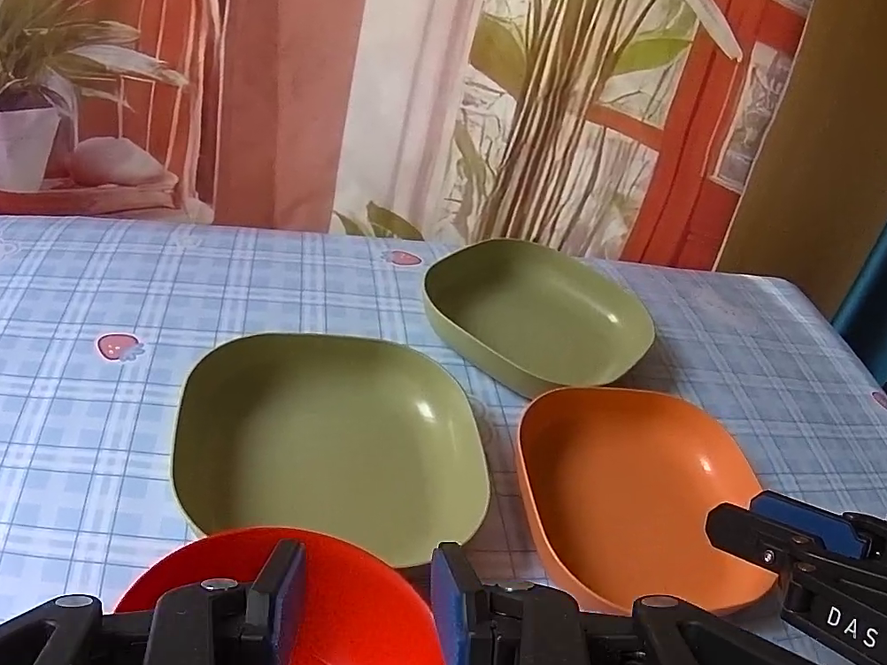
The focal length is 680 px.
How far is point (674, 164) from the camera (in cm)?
51.3
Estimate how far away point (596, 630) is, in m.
0.091
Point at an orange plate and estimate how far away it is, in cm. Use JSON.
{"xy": [625, 474], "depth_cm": 33.6}
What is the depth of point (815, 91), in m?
0.456
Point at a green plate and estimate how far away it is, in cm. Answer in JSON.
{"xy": [350, 438], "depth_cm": 34.0}
